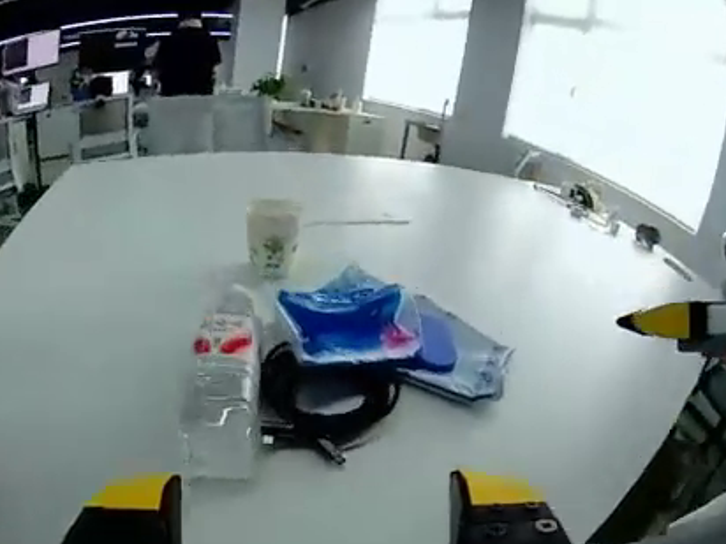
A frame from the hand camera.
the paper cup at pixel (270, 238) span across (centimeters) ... 5.7
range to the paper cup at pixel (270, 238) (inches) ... 16.2
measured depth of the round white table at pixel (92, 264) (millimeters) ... 428
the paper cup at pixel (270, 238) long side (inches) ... 3.9
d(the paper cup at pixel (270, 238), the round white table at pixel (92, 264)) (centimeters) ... 24.7
